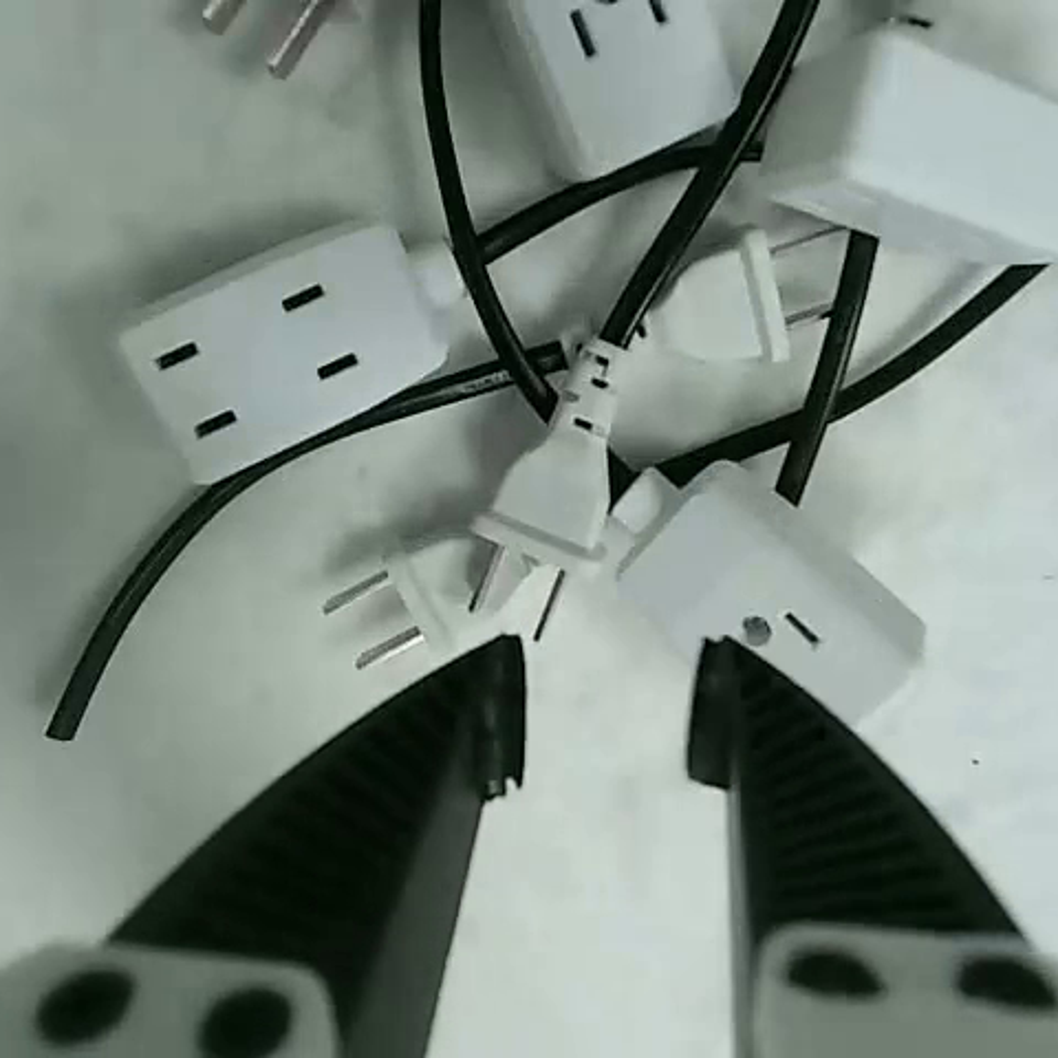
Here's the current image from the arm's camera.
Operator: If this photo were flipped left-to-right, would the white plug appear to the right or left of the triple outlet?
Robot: left
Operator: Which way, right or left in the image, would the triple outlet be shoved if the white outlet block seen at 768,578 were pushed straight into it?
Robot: left
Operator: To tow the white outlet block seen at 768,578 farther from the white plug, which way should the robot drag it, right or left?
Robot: right
